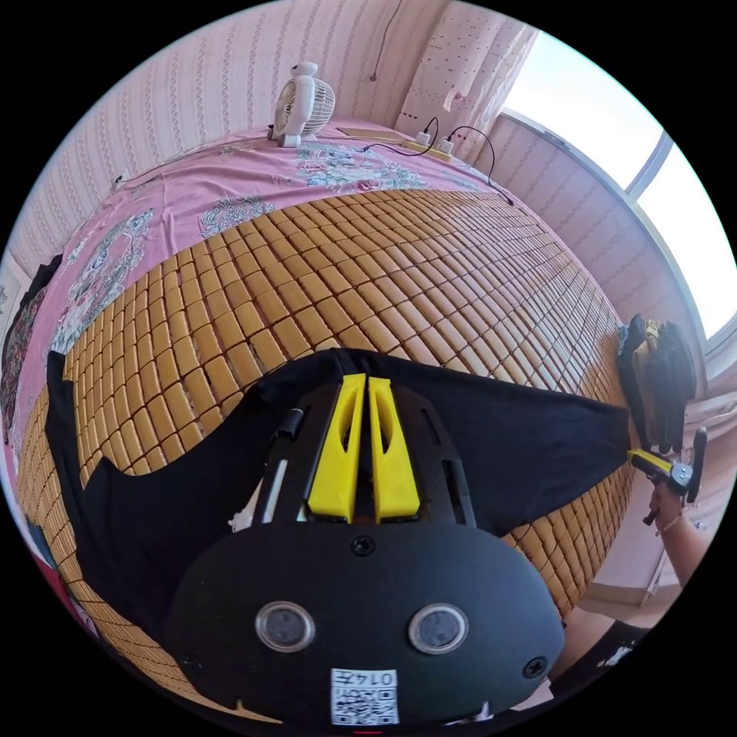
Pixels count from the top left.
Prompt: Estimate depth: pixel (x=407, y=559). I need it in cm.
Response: 4.2 centimeters

